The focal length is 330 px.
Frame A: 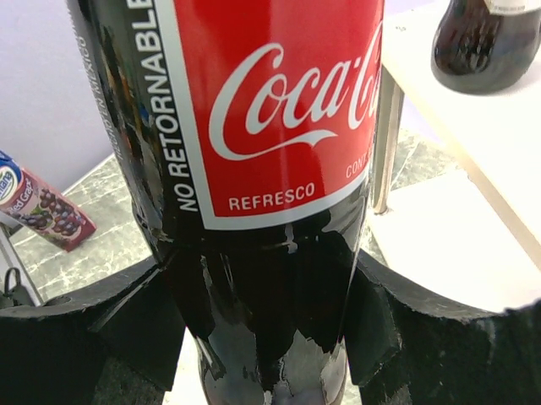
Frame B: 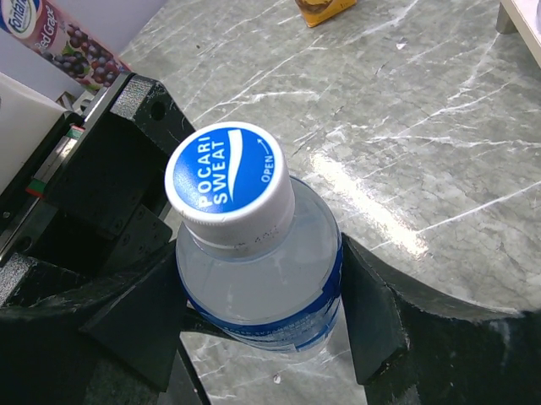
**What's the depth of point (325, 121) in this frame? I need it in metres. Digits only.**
0.391

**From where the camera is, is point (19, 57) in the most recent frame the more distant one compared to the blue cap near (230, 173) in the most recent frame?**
yes

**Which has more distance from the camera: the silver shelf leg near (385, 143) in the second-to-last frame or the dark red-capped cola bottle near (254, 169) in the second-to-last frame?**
silver shelf leg

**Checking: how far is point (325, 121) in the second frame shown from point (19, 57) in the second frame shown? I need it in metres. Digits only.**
0.631

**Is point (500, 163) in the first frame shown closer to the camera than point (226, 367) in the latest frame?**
yes

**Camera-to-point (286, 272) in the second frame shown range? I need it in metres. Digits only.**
0.105

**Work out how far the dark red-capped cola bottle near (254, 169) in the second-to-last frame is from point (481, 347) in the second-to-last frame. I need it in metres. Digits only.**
0.043

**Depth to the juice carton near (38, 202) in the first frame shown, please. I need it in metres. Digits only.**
0.556

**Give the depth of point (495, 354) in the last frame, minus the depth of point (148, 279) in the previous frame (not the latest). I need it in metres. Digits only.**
-0.050

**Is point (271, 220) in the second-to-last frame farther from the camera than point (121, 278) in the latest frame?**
no

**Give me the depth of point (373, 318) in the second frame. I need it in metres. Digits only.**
0.091

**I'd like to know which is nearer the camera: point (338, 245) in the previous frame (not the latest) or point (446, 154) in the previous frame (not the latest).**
point (338, 245) in the previous frame (not the latest)

